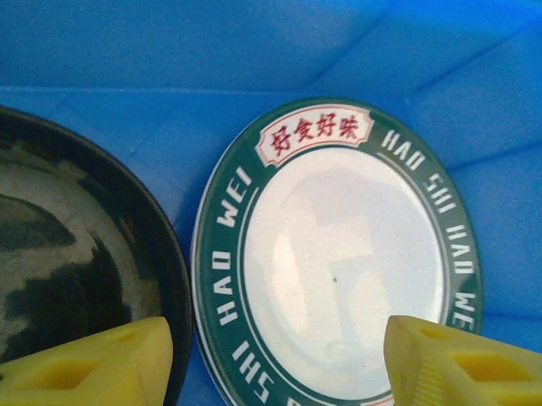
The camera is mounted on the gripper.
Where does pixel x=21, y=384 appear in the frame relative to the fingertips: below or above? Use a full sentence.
Pixel x=21, y=384 appears below the fingertips in the frame.
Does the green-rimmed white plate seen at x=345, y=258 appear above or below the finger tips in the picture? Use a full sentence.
The green-rimmed white plate seen at x=345, y=258 appears above the finger tips in the picture.
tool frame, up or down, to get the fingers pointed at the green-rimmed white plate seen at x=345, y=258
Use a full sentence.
For pointing at the green-rimmed white plate seen at x=345, y=258, the required vertical shift in the gripper frame is down.
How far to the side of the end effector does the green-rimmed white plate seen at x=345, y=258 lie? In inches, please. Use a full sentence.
Measured left/right from the fingertips, the green-rimmed white plate seen at x=345, y=258 sits 1.5 inches right.
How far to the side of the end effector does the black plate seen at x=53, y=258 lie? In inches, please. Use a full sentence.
Measured left/right from the fingertips, the black plate seen at x=53, y=258 sits 3.2 inches left.
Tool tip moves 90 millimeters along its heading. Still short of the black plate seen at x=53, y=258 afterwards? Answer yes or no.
No.
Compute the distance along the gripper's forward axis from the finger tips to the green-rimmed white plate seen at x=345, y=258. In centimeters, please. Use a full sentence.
Projected onto the approach axis, the distance from the fingertips to the green-rimmed white plate seen at x=345, y=258 comes to 9.7 centimeters.
